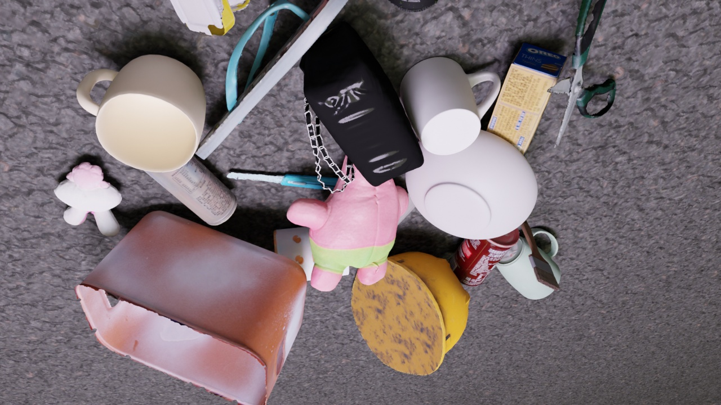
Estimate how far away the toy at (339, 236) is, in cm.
68.8
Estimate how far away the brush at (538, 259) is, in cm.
80.4
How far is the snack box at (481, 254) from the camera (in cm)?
85.2
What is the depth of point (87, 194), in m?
0.64
